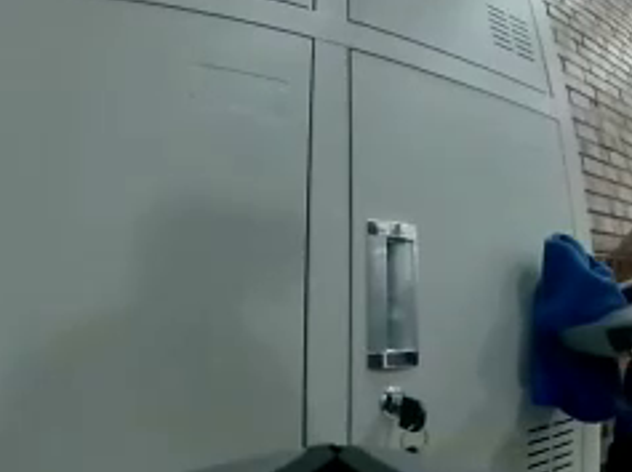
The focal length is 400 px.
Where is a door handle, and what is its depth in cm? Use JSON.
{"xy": [393, 294], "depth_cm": 28.7}
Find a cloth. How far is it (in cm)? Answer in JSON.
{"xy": [558, 292], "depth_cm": 31.2}
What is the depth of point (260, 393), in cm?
23.8
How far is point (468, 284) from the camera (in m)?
0.317
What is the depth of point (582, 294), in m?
0.292
